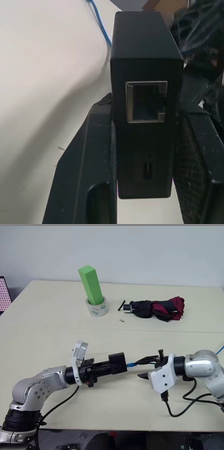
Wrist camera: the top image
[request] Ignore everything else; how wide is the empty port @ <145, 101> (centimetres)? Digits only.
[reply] 1.2
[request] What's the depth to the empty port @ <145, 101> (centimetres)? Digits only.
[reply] 7.4
